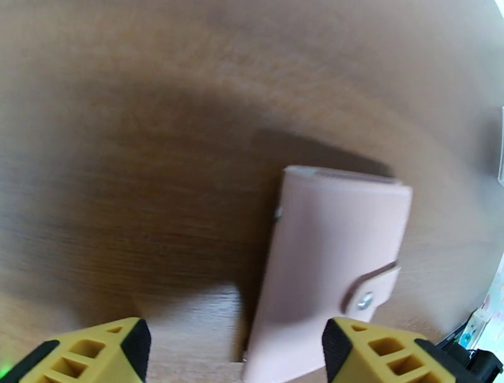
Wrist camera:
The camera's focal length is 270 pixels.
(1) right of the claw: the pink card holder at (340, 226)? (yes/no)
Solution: yes
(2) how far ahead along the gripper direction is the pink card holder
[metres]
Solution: 0.015 m
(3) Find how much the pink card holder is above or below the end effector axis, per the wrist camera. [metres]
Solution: 0.036 m up
